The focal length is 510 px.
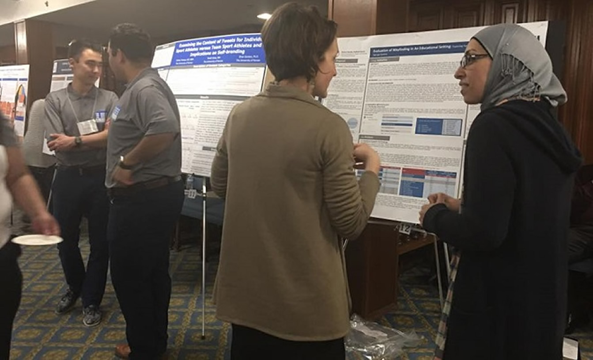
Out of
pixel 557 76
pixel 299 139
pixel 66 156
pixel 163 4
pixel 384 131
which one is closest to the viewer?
pixel 299 139

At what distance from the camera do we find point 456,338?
4.08 ft

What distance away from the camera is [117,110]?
2.06 meters

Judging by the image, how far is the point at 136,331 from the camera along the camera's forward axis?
7.02 feet

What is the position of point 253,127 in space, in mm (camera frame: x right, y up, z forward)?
(-99, 122, 1167)

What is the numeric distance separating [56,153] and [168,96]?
1.04 m

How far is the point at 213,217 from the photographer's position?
3.65m

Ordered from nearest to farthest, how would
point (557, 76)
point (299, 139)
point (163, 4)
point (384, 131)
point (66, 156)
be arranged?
point (299, 139)
point (557, 76)
point (384, 131)
point (66, 156)
point (163, 4)

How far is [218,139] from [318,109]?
4.83ft

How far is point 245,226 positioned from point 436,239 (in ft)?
4.66

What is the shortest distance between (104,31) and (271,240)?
6.46 meters

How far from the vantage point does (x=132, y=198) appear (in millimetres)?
2018

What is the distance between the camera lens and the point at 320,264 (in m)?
1.17

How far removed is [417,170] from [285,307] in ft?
3.01

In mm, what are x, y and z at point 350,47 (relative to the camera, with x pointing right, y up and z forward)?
(233, 574, 2186)

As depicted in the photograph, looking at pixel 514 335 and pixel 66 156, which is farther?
pixel 66 156

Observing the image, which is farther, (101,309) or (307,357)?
(101,309)

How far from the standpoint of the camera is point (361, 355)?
2463 mm

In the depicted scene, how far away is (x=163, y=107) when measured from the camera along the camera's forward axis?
2014mm

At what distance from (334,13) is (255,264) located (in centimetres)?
197

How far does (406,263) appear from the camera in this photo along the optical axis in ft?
13.2

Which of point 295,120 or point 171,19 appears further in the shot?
point 171,19

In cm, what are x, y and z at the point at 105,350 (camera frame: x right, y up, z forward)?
(-95, -85, 252)
